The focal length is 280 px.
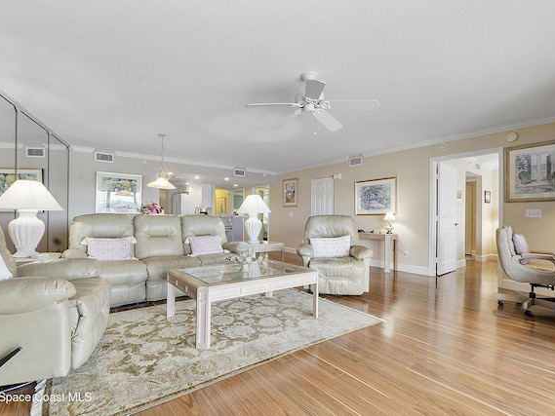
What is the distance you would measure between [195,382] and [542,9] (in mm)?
3173

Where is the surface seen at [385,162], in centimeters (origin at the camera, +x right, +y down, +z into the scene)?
(217, -92, 558)

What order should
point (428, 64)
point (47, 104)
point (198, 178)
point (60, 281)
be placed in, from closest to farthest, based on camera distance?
1. point (60, 281)
2. point (428, 64)
3. point (47, 104)
4. point (198, 178)

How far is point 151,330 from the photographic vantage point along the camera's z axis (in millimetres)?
2355

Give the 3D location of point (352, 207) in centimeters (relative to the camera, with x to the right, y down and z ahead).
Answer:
(167, -3, 619)

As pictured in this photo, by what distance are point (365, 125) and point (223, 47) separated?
2561 millimetres

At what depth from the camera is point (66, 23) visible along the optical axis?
1874 millimetres

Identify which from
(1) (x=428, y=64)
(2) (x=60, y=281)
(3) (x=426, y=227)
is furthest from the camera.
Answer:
(3) (x=426, y=227)

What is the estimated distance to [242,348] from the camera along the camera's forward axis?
2091 mm

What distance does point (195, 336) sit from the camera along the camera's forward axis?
223cm

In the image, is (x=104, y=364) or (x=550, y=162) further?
(x=550, y=162)

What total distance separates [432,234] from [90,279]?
5037 mm

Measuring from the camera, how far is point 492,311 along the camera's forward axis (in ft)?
10.1

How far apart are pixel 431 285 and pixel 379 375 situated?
2.93m

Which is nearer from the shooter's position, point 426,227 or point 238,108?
point 238,108

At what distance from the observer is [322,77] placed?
263 cm

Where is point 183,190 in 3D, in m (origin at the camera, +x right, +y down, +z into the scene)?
(-3.25, -0.61, 9.49)

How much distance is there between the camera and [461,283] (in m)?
4.40

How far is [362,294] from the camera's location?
3624 mm

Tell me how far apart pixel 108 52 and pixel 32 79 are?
1.10 metres

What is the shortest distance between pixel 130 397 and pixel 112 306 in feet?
5.69

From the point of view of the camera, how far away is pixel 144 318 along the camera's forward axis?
2631 millimetres

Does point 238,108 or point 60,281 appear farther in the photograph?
point 238,108
